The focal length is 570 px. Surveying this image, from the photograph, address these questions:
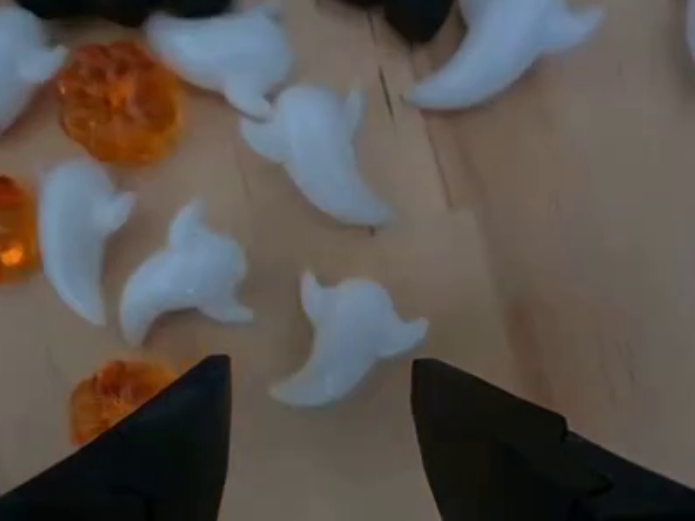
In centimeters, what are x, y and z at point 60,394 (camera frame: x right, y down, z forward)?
(-6.2, 2.9, 11.4)

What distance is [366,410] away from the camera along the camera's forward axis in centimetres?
11.8

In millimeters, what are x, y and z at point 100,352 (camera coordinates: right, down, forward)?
(-53, 20, 114)

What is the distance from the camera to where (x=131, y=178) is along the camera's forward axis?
113mm

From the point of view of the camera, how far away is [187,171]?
11.4cm

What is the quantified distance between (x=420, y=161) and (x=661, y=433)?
0.075m

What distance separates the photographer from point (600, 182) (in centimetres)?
12.1

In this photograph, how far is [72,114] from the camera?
0.106 meters

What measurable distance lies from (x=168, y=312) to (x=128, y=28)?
0.058 meters

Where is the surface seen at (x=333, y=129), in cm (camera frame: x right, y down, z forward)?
(-0.3, -2.5, 11.1)

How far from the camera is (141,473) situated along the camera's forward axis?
59mm

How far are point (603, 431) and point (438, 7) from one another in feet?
0.300

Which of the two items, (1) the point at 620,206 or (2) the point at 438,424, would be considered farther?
(1) the point at 620,206

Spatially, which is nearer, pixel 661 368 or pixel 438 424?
pixel 438 424

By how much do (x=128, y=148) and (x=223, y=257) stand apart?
0.029m

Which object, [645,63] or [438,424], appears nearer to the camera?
[438,424]

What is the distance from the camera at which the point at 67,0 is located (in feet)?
0.347

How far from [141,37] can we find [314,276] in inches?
2.33

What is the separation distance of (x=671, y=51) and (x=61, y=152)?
12.4cm

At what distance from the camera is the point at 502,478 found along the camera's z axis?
0.250ft

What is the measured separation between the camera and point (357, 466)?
0.118 metres
